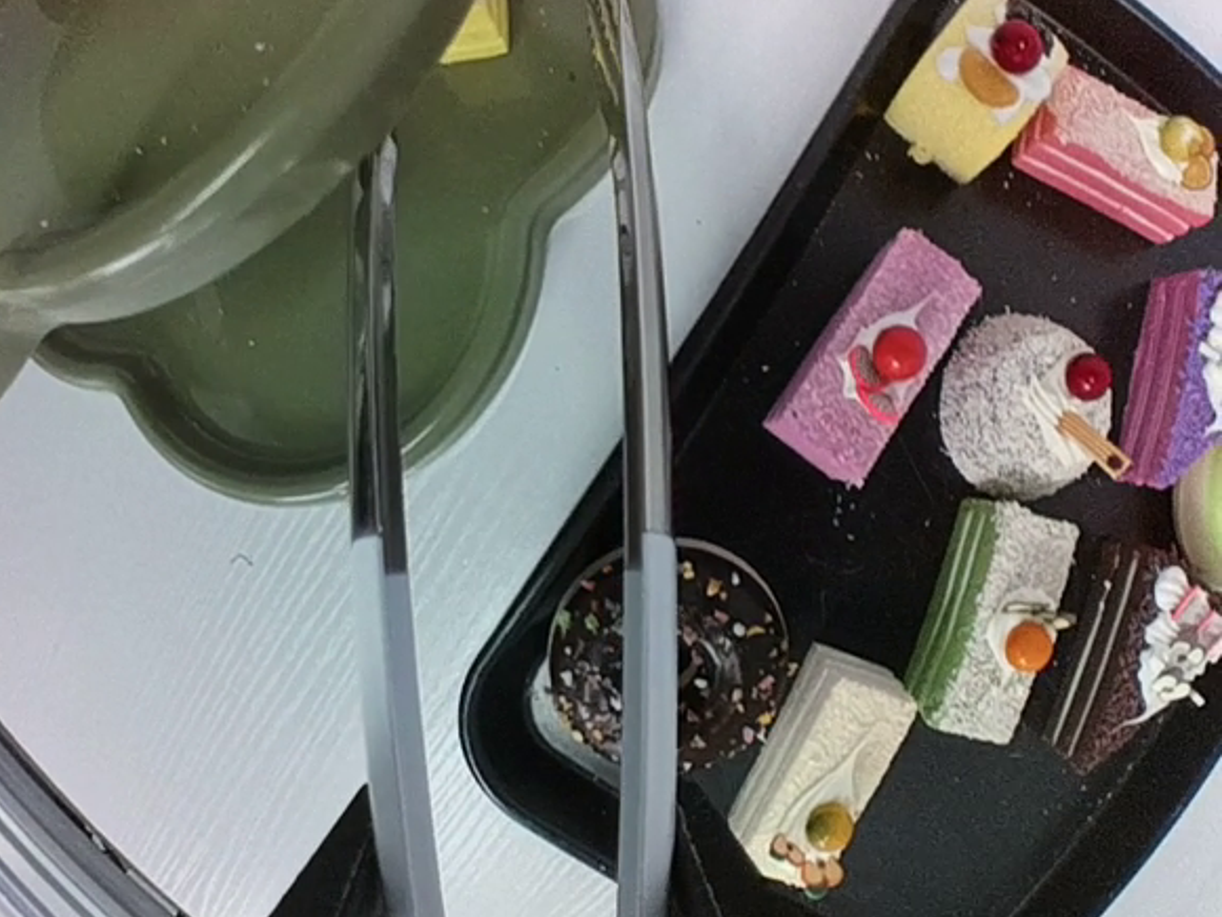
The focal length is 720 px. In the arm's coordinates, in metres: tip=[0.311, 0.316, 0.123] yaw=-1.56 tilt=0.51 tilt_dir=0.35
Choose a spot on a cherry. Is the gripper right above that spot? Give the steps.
Cherry: pixel (1019, 47)
Spot straight below the gripper: (594, 652)
Gap right in the picture ≈ 0.119 m
Gap up in the picture ≈ 0.153 m
Picture right, in the arm's axes = (cos(yaw), sin(yaw)) = (cos(-1.56), sin(-1.56)) = (0.011, -1.000)
Picture up, in the arm's axes = (-sin(yaw), cos(yaw)) = (1.000, 0.011)
Move = gap right × picture right + gap up × picture up = 0.119 × (0.011, -1.000) + 0.153 × (1.000, 0.011) = (0.154, -0.117) m
Target = tip + move = (0.311, 0.316) + (0.154, -0.117) = (0.465, 0.199) m
Length of the move = √(0.154² + (-0.117)²) = 0.193 m
Lined up (within 0.02 m)? 0.193 ≥ 0.02, so no
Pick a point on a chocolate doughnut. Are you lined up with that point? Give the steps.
Chocolate doughnut: pixel (732, 629)
Spot straight below the gripper: (594, 652)
Gap right in the picture ≈ 0.036 m
Gap up in the picture ≈ 0.006 m
Picture right, in the arm's axes = (cos(yaw), sin(yaw)) = (cos(-1.56), sin(-1.56)) = (0.011, -1.000)
Picture up, in the arm's axes = (-sin(yaw), cos(yaw)) = (1.000, 0.011)
Move = gap right × picture right + gap up × picture up = 0.036 × (0.011, -1.000) + 0.006 × (1.000, 0.011) = (0.006, -0.036) m
Target = tip + move = (0.311, 0.316) + (0.006, -0.036) = (0.317, 0.280) m
Length of the move = √(0.006² + (-0.036)²) = 0.036 m
Lined up (within 0.02 m)? 0.036 ≥ 0.02, so no
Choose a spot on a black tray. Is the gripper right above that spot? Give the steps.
Black tray: pixel (985, 846)
Spot straight below the gripper: (594, 652)
Gap right in the picture ≈ 0.137 m
Gap up in the picture ≈ -0.088 m
Picture right, in the arm's axes = (cos(yaw), sin(yaw)) = (cos(-1.56), sin(-1.56)) = (0.011, -1.000)
Picture up, in the arm's axes = (-sin(yaw), cos(yaw)) = (1.000, 0.011)
Move = gap right × picture right + gap up × picture up = 0.137 × (0.011, -1.000) + (-0.088) × (1.000, 0.011) = (-0.086, -0.138) m
Target = tip + move = (0.311, 0.316) + (-0.086, -0.138) = (0.225, 0.178) m
Length of the move = √((-0.086)² + (-0.138)²) = 0.163 m
Lined up (within 0.02 m)? 0.163 ≥ 0.02, so no
